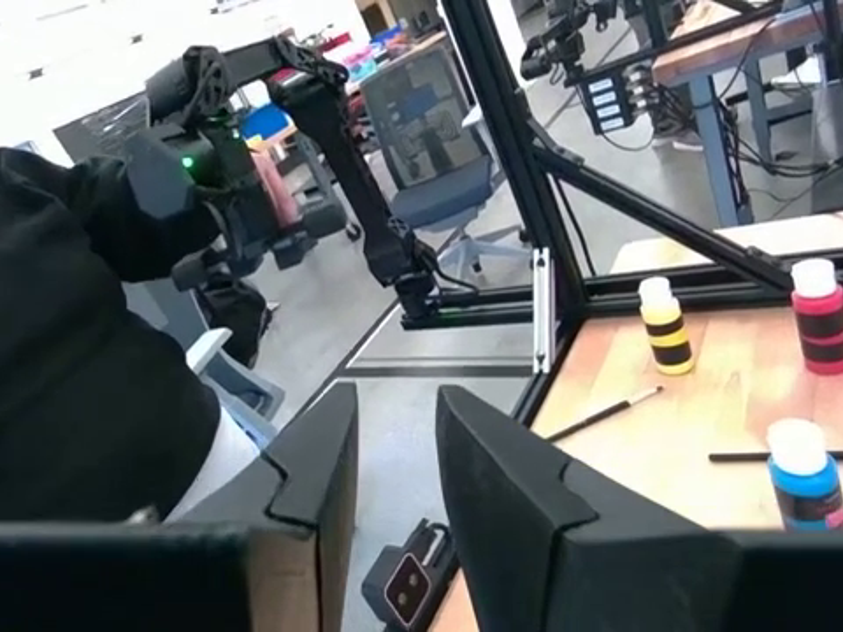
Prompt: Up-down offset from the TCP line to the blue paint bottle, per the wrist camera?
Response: Looks like 14.9 centimeters down.

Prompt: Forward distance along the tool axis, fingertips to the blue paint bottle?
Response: Still 19.0 centimeters.

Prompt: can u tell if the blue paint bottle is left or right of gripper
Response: Right, I think.

